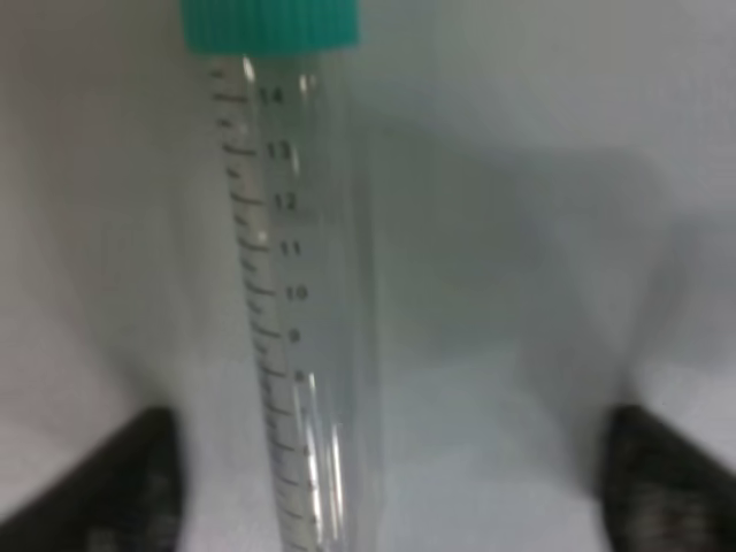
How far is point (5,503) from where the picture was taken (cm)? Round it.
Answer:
12cm
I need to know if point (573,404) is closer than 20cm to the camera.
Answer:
Yes
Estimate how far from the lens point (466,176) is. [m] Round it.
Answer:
0.10m
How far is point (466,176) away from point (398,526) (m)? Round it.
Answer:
0.06m
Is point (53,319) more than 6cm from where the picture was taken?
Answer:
Yes
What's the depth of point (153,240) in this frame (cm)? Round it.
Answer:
10cm
